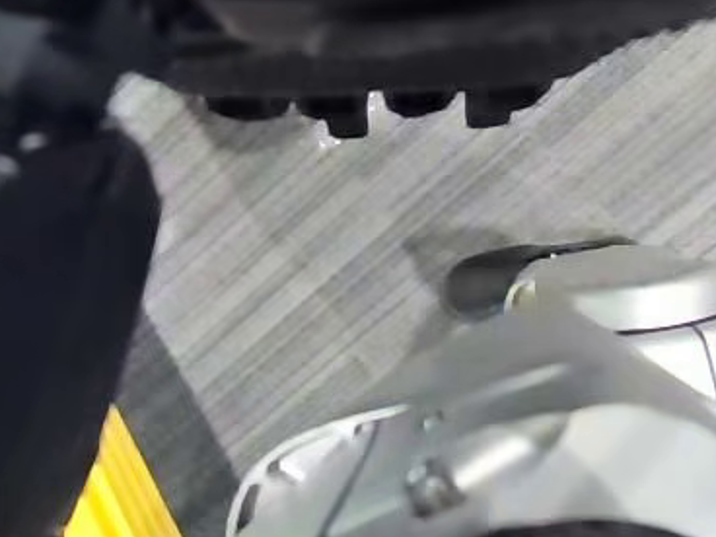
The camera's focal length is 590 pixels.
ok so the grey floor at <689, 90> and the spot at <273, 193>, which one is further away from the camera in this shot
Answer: the spot at <273, 193>
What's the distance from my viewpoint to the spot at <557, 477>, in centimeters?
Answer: 8.9 centimeters
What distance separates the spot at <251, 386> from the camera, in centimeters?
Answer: 71.6 centimeters
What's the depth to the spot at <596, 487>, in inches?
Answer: 3.1 inches
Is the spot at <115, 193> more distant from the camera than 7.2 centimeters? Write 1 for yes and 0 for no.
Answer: 0
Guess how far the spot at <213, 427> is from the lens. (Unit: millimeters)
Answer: 724 millimeters
